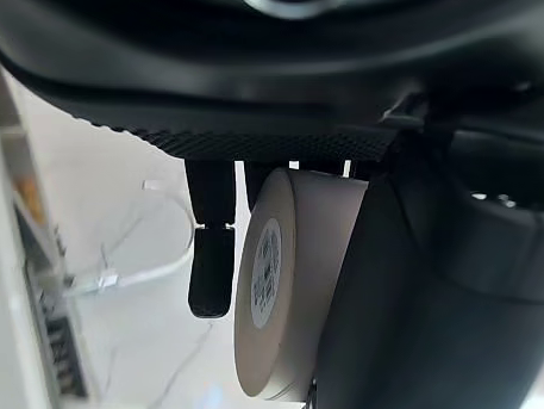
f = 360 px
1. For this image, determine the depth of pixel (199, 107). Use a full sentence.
Along the camera's viewing axis, pixel (199, 107) is 6.4 cm out.
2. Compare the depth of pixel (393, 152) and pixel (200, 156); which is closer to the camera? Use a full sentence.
Measured from the camera, the closer of pixel (393, 152) and pixel (200, 156) is pixel (393, 152).
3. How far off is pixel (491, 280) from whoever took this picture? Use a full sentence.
Pixel (491, 280) sits 5.1 cm from the camera.
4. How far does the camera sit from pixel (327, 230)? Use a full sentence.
In this image, the depth of pixel (327, 230) is roughly 9.0 cm.
